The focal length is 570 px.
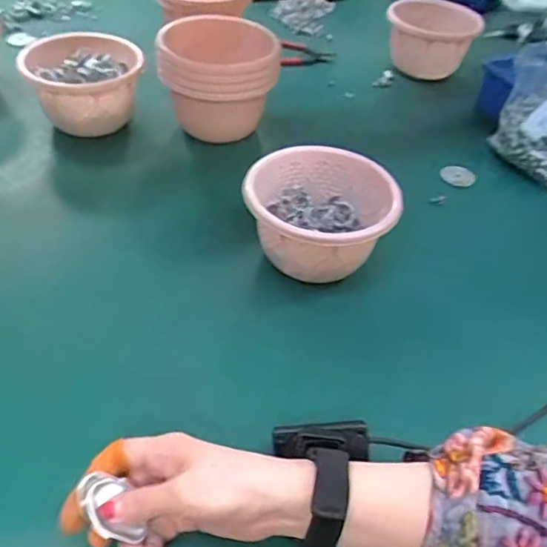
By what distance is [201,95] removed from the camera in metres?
0.704

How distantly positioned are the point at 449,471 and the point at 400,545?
0.056 meters

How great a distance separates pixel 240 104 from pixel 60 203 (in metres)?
0.256

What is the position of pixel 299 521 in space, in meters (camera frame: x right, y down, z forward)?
(0.016, 0.156, 0.359)

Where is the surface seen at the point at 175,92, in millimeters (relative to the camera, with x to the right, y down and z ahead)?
(-121, -224, 706)

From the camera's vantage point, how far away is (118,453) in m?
0.380

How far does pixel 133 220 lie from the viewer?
0.649 metres

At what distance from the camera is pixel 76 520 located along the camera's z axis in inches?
14.04

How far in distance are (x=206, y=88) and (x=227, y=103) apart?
3.9 cm

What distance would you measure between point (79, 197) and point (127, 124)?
5.71 inches

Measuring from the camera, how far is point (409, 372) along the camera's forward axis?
2.409 ft

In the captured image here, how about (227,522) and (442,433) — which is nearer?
(227,522)

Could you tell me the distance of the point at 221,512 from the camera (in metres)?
0.345

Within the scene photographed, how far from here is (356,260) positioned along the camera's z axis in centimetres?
54.5

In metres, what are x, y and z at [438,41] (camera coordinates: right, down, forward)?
(0.266, -0.374, 0.920)

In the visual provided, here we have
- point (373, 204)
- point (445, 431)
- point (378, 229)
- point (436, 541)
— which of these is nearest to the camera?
point (436, 541)

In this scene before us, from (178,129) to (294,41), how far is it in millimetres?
422

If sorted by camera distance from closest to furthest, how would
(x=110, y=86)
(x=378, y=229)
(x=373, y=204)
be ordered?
(x=378, y=229), (x=373, y=204), (x=110, y=86)

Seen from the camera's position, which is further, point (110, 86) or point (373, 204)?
point (110, 86)

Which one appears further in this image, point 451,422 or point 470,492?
point 451,422

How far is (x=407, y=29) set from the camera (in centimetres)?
94.4

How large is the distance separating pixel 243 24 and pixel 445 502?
656 millimetres

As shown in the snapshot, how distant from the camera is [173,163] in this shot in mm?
707
